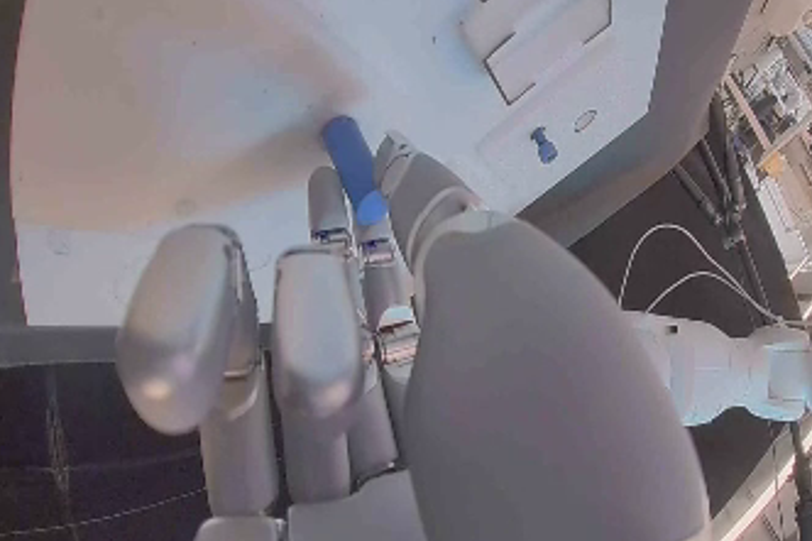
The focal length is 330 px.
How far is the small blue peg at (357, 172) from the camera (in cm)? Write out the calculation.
Actual size: about 4.2 cm
Opposite edges: (333, 117), (378, 218)
Size in the image = sqrt((378 - 333)^2 + (218 - 117)^2) = 111 px
Depth = focal length * actual size / size in the image = 330 * 4.2 / 111 = 12.5 cm
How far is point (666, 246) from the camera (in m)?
0.681
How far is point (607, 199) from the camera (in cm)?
54.4
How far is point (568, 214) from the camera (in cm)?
48.4
